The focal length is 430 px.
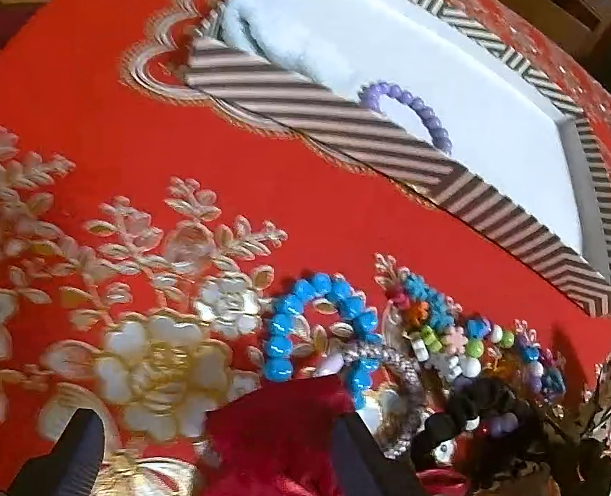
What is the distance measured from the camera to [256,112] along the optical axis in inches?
8.78

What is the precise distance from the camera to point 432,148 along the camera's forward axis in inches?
8.21

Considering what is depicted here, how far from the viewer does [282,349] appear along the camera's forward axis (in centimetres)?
16.2

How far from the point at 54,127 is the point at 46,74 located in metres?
0.044

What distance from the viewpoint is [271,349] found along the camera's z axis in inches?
6.37

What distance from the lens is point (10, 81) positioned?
18.2cm

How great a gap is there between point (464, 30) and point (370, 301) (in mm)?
301

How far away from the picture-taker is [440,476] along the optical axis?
15.2 cm

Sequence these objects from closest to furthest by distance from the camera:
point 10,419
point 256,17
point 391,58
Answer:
point 10,419, point 256,17, point 391,58

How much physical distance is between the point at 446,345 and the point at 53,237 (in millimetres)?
175

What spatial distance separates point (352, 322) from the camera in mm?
187

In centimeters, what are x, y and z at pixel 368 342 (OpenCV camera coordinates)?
(2.6, 3.7, 17.1)

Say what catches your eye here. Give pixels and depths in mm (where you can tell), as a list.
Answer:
- purple bead bracelet [426, 113]
- blue bead bracelet [318, 320]
- striped box [389, 153]: 221 mm
- dark red satin bow [276, 487]: 128 mm

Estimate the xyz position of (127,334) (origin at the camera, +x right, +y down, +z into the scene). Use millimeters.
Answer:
(-67, 32, 150)

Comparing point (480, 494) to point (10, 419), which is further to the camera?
point (480, 494)

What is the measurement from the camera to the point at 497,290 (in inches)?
9.40

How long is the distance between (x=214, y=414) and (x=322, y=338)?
6.2 centimetres

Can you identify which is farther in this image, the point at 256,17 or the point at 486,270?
the point at 486,270
